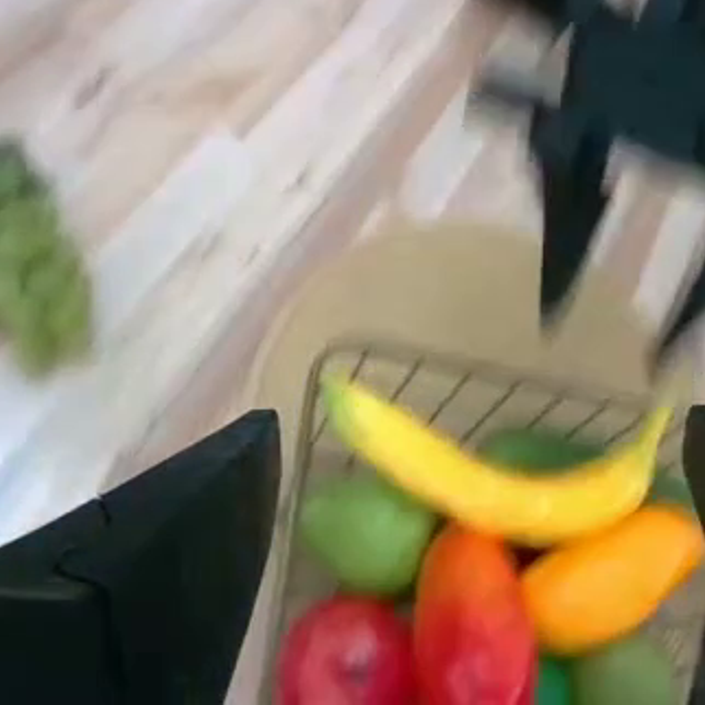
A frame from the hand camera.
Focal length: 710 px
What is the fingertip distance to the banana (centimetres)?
~27.5 cm.
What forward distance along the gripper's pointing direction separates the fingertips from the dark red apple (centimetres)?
~17.4 cm.
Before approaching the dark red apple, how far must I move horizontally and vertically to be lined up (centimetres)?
Left 4.6 cm, down 21.8 cm.
